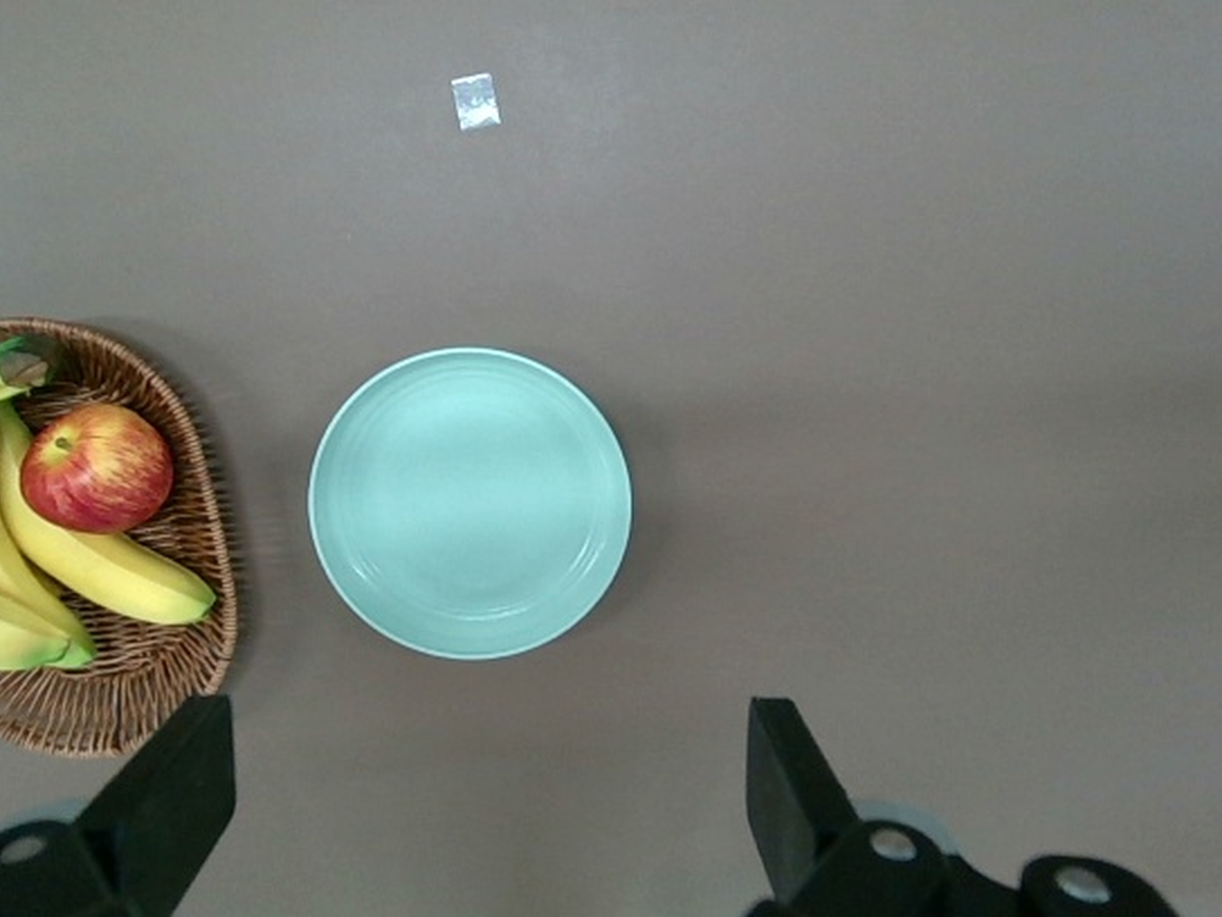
Prompt: Which would turn out longer in real life, the red apple or the pale mint plate at [470, 502]?
Response: The pale mint plate

Prompt: one word, left or right: which side of the red apple is the small pale tag on in the picture?
Response: Right

Prompt: Keeping the brown wicker basket at [113, 684] where it is, which way must the pale mint plate at [470, 502] be moved to reach it, right or left?
Response: Left

Prompt: Picture-wise, does getting the pale mint plate at [470, 502] to the brown wicker basket at [113, 684] require moving it down or up?
Response: Down

Prompt: The red apple stays where it is. Does the small pale tag need to move up or down in the image to get there?
Response: Down

